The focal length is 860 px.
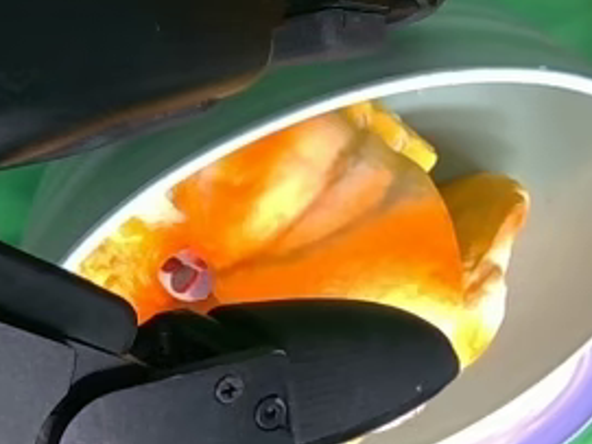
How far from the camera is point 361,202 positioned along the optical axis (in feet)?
0.72

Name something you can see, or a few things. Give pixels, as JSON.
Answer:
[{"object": "bowl", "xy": [573, 204]}]

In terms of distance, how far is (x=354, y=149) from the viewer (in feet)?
0.71

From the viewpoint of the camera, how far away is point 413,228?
0.729ft

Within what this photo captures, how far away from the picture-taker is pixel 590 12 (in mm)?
320

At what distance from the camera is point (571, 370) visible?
0.50 m

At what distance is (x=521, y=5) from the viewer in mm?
309

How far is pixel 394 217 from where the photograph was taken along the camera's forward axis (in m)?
0.22
